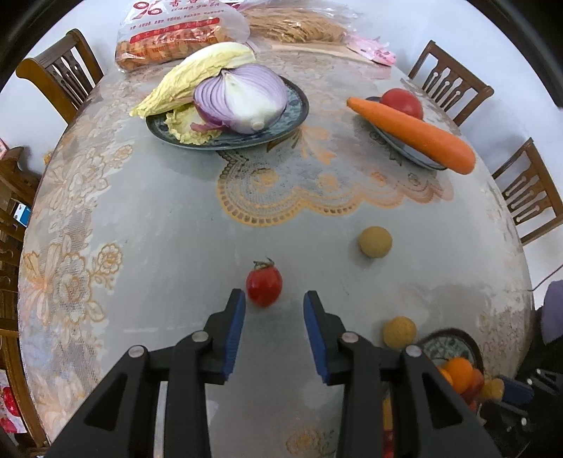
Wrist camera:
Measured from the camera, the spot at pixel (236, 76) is 15.0 centimetres away.
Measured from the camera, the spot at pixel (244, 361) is 12.1 centimetres away.
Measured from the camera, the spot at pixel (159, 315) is 12.4 centimetres away.
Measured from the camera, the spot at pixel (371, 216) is 17.4 centimetres away.
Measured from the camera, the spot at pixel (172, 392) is 4.8 centimetres away.
